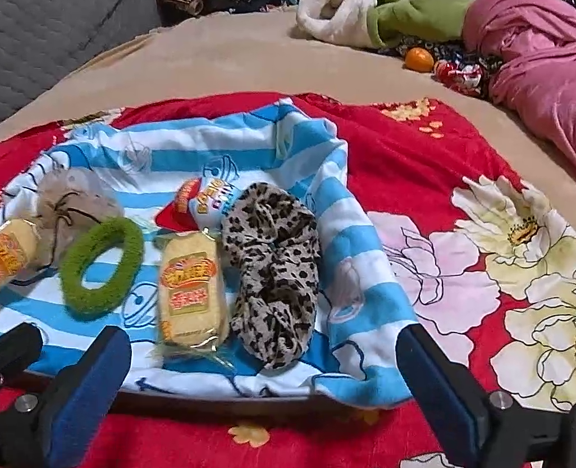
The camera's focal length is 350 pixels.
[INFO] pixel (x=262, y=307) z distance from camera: 0.188 metres
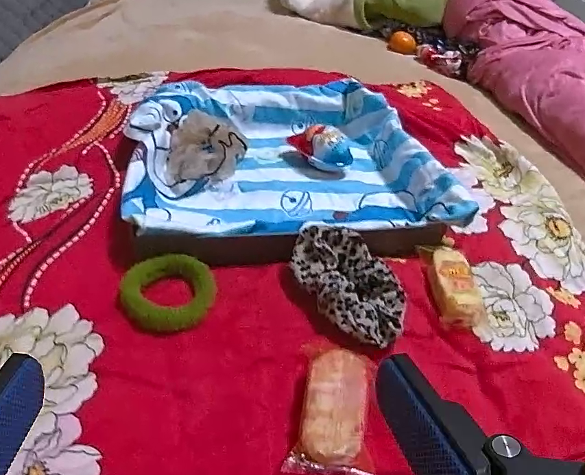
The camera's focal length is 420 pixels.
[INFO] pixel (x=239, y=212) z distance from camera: 0.426 metres
